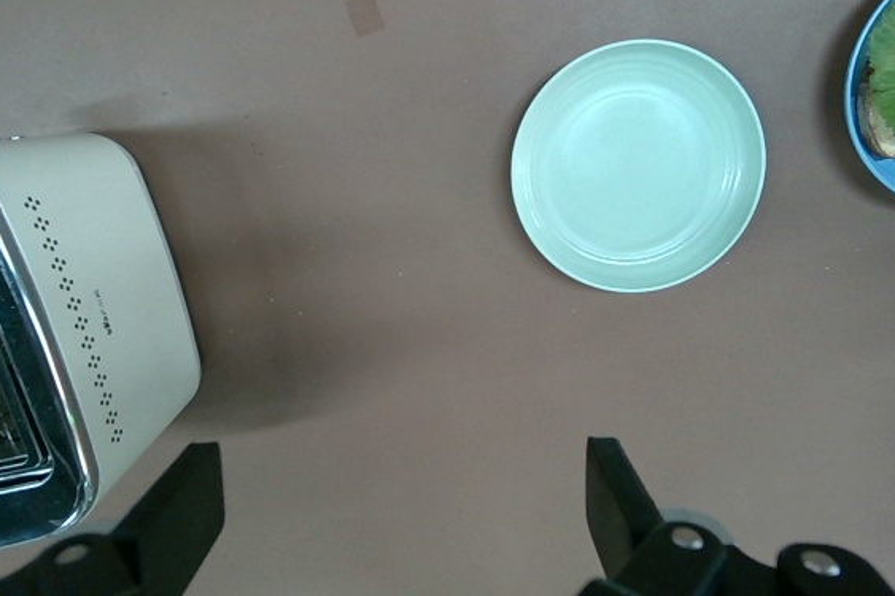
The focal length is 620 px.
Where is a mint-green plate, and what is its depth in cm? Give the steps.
Location: (641, 151)
Opposite edges: (512, 166), (765, 166)
Size in the image = 765 - 512 = 253 px
Physical size ≈ 20.0 cm
Depth = focal length · physical size / size in the image = 620 · 20.0 / 253 = 49.0 cm
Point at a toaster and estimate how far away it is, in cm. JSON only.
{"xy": [65, 361], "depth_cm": 36.7}
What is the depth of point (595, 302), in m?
0.529
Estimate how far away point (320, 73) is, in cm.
49.5
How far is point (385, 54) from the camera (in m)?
0.491
